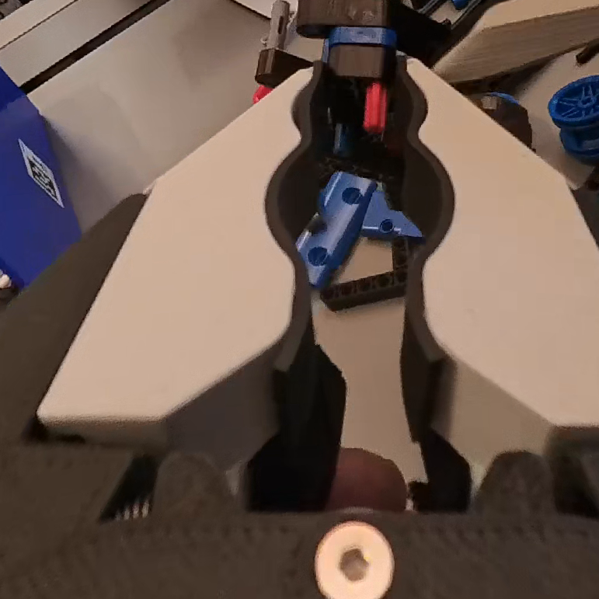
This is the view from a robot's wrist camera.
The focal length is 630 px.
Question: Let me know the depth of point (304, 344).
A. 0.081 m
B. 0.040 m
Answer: A

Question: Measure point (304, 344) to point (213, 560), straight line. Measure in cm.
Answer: 2.8 cm.

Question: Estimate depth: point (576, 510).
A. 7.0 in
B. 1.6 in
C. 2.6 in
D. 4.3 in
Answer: C

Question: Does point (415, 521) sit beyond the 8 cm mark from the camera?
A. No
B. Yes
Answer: A

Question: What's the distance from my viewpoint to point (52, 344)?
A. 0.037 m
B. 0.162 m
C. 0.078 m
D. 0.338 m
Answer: C

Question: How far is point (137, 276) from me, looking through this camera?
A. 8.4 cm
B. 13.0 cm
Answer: A

